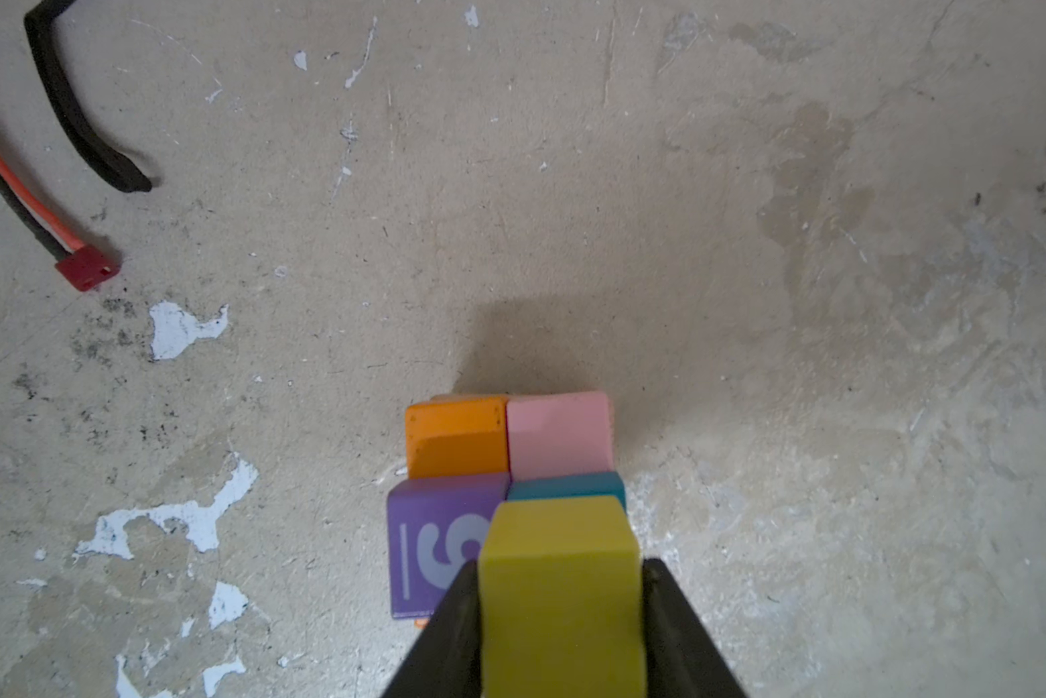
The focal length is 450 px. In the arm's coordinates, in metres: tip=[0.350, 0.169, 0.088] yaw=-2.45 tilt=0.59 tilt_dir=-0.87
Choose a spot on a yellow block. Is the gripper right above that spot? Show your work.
Yellow block: pixel (559, 626)
Spot straight below the gripper: (556, 589)
Gap right in the picture ≈ 0.001 m
Gap up in the picture ≈ -0.002 m
Picture right, in the arm's axes = (cos(yaw), sin(yaw)) = (cos(-2.45), sin(-2.45)) = (-0.770, -0.638)
Picture up, in the arm's axes = (-sin(yaw), cos(yaw)) = (0.638, -0.770)
Move = gap right · picture right + gap up · picture up = 0.001 · (-0.770, -0.638) + (-0.002) · (0.638, -0.770) = (-0.002, 0.001) m
Target = tip + move = (0.350, 0.169) + (-0.002, 0.001) = (0.348, 0.170) m
Length of the move = √((-0.002)² + 0.001²) = 0.002 m
Lined up (within 0.02 m)? 0.002 < 0.02, so yes
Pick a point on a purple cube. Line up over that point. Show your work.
Purple cube: pixel (431, 542)
Spot straight below the gripper: (556, 589)
Gap right in the picture ≈ -0.031 m
Gap up in the picture ≈ 0.003 m
Picture right, in the arm's axes = (cos(yaw), sin(yaw)) = (cos(-2.45), sin(-2.45)) = (-0.770, -0.638)
Picture up, in the arm's axes = (-sin(yaw), cos(yaw)) = (0.638, -0.770)
Move = gap right · picture right + gap up · picture up = -0.031 · (-0.770, -0.638) + 0.003 · (0.638, -0.770) = (0.026, 0.017) m
Target = tip + move = (0.350, 0.169) + (0.026, 0.017) = (0.376, 0.186) m
Length of the move = √(0.026² + 0.017²) = 0.031 m
Lined up before moving (within 0.02 m)? 0.031 ≥ 0.02, so no
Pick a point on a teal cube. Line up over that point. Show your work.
Teal cube: pixel (566, 485)
Spot straight below the gripper: (556, 589)
Gap right in the picture ≈ 0.003 m
Gap up in the picture ≈ 0.014 m
Picture right, in the arm's axes = (cos(yaw), sin(yaw)) = (cos(-2.45), sin(-2.45)) = (-0.770, -0.638)
Picture up, in the arm's axes = (-sin(yaw), cos(yaw)) = (0.638, -0.770)
Move = gap right · picture right + gap up · picture up = 0.003 · (-0.770, -0.638) + 0.014 · (0.638, -0.770) = (0.007, -0.013) m
Target = tip + move = (0.350, 0.169) + (0.007, -0.013) = (0.357, 0.156) m
Length of the move = √(0.007² + (-0.013)²) = 0.015 m
Lined up before moving (within 0.02 m)? 0.015 < 0.02, so yes
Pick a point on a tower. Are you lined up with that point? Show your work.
Tower: pixel (531, 456)
Spot straight below the gripper: (556, 589)
Gap right in the picture ≈ -0.007 m
Gap up in the picture ≈ 0.020 m
Picture right, in the arm's axes = (cos(yaw), sin(yaw)) = (cos(-2.45), sin(-2.45)) = (-0.770, -0.638)
Picture up, in the arm's axes = (-sin(yaw), cos(yaw)) = (0.638, -0.770)
Move = gap right · picture right + gap up · picture up = -0.007 · (-0.770, -0.638) + 0.020 · (0.638, -0.770) = (0.018, -0.011) m
Target = tip + move = (0.350, 0.169) + (0.018, -0.011) = (0.368, 0.158) m
Length of the move = √(0.018² + (-0.011)²) = 0.021 m
Lined up (within 0.02 m)? 0.021 ≥ 0.02, so no
